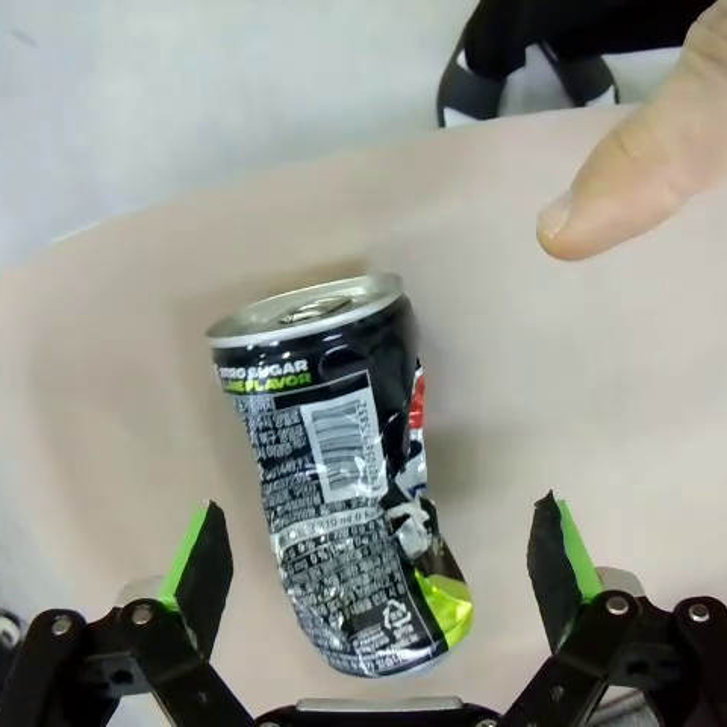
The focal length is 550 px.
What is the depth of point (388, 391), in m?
0.123
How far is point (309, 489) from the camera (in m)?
0.130
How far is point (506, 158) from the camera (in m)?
0.151
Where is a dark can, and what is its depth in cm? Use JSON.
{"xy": [317, 364], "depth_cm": 11.6}
